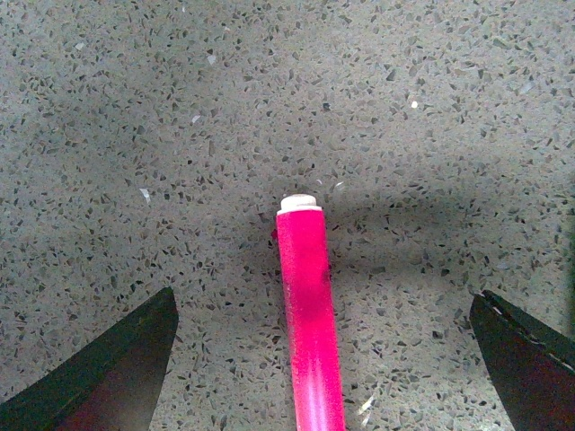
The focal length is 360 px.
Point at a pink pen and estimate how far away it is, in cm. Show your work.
Position in the image: (311, 313)
Endpoints: (286, 315), (332, 311)
Span in the image = √((332 - 286)² + (315 - 311)²) = 46 px
Real span ≈ 1.4 cm
Distance from the camera = focal length · real span / span in the image = 360 · 1.4 / 46 = 11.0 cm
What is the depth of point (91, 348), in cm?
7.4
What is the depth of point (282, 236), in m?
0.113
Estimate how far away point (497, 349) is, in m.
0.087
